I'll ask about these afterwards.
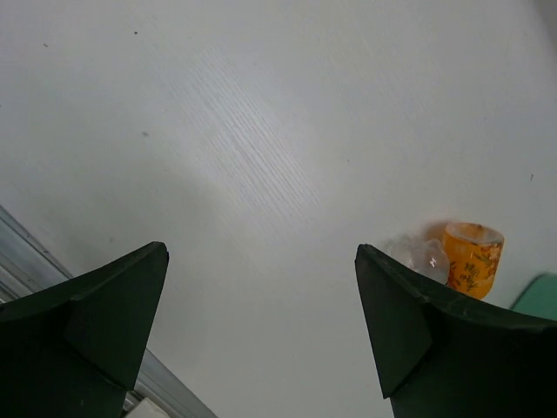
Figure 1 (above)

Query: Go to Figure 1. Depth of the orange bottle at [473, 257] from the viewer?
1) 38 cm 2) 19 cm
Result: 1)
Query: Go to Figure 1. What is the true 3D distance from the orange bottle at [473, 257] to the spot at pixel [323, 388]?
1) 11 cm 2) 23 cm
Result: 2)
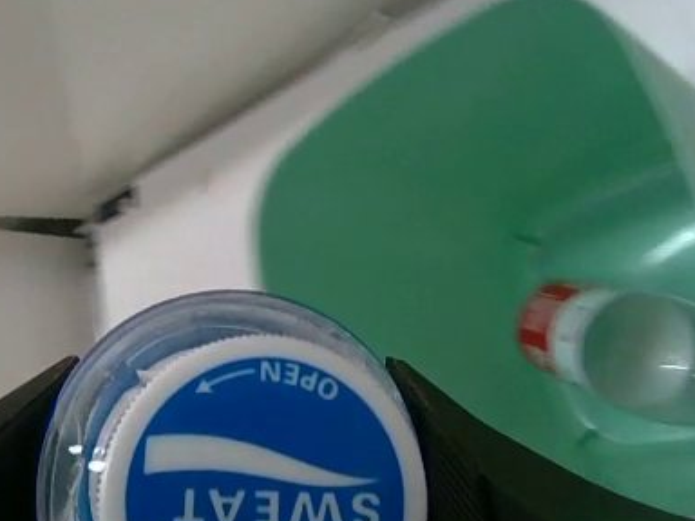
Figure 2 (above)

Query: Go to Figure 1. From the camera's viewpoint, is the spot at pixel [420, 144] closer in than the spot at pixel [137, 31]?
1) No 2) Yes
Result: 1)
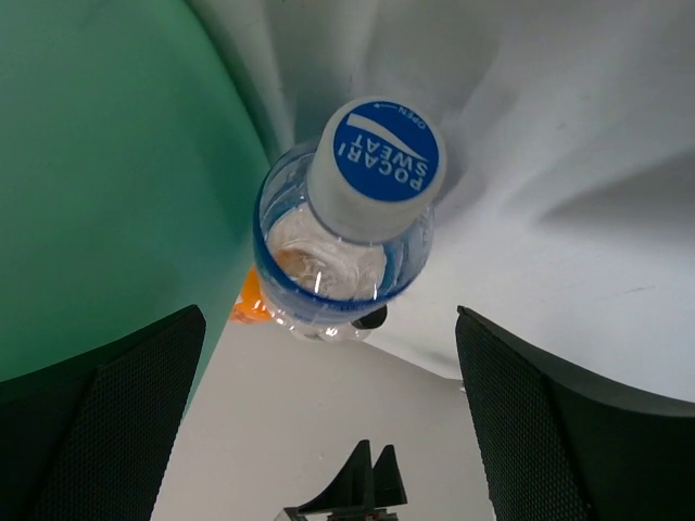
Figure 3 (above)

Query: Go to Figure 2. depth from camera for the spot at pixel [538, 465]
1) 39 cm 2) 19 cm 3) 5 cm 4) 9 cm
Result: 4)
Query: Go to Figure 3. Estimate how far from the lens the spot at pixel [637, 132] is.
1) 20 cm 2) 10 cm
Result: 2)
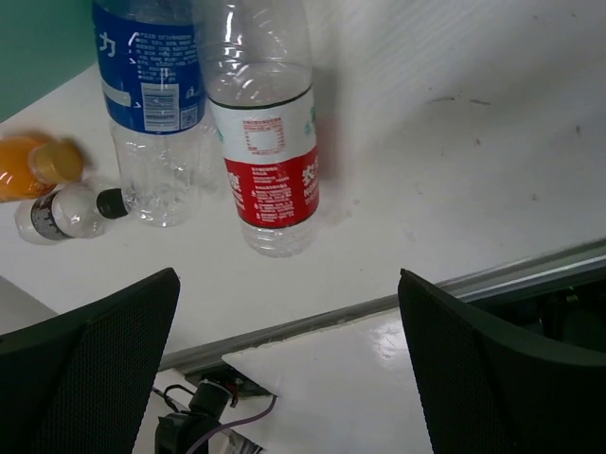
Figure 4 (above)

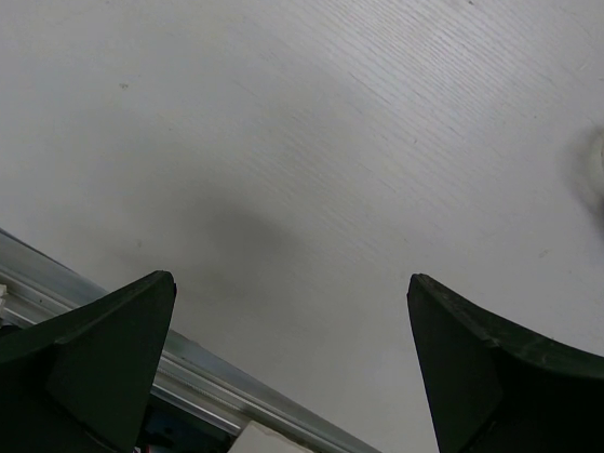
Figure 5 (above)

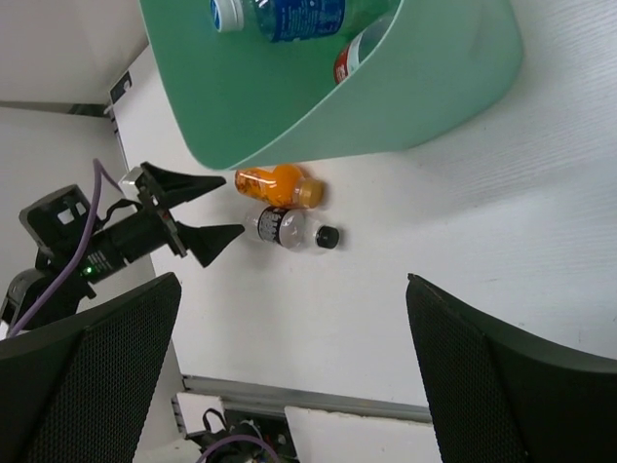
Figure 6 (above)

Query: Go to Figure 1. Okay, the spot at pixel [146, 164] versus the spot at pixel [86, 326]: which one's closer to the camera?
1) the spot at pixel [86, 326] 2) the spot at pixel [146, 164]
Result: 1)
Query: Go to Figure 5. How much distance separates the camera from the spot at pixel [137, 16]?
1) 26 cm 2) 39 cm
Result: 1)
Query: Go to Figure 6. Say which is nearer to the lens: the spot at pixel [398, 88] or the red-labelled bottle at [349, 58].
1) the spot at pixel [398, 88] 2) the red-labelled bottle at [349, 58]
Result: 1)
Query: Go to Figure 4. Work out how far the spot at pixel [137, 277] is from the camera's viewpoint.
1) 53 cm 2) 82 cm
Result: 1)
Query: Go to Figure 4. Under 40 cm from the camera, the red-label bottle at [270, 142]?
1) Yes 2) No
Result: 1)
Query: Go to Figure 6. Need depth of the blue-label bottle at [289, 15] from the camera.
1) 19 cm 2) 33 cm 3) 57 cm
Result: 2)
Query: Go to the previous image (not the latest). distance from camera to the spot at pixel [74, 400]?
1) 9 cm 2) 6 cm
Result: 1)
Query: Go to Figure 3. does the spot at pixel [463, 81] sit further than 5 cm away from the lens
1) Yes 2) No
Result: 1)
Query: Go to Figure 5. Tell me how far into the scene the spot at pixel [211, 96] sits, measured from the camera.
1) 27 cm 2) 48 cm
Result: 1)
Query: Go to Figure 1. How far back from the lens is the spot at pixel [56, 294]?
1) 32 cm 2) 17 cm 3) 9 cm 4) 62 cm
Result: 3)
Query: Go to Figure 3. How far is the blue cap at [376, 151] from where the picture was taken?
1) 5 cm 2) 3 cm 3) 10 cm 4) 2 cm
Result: 3)
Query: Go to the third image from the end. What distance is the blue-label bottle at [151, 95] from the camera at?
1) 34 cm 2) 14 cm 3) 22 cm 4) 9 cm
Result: 3)
